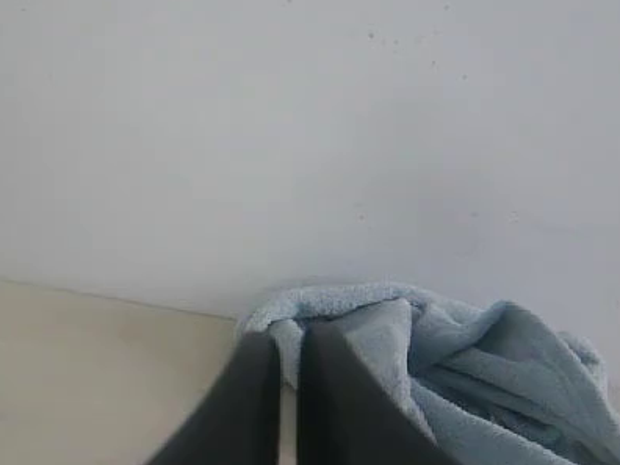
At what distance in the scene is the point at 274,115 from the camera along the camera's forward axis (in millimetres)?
627

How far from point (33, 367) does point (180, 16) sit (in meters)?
0.28

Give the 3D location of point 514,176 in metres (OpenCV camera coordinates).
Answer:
(0.177, -0.049, 0.675)

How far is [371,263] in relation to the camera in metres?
0.70

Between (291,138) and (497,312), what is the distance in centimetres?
22.0

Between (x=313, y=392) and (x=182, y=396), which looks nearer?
(x=313, y=392)

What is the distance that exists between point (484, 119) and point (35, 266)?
0.40m

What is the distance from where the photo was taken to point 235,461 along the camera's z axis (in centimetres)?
7.7

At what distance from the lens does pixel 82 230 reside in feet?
2.14

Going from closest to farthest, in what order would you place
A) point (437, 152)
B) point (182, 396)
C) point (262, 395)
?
point (262, 395)
point (182, 396)
point (437, 152)

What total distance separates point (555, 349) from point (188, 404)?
277 millimetres

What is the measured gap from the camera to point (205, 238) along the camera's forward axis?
2.199 feet

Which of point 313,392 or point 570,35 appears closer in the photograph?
point 313,392

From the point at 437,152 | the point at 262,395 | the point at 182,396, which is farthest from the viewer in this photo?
the point at 437,152

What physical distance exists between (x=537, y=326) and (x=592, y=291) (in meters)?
0.15

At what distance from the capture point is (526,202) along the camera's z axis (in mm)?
688

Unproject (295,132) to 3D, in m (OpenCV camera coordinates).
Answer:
(-0.012, -0.083, 0.636)

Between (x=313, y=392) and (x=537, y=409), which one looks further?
(x=537, y=409)

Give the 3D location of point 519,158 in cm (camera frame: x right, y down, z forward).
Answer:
(18.0, -6.4, 66.9)

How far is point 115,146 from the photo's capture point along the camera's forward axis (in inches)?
24.57

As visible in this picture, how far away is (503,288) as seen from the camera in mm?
726

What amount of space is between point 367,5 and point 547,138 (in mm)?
196

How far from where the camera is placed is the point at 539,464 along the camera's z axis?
0.53 meters
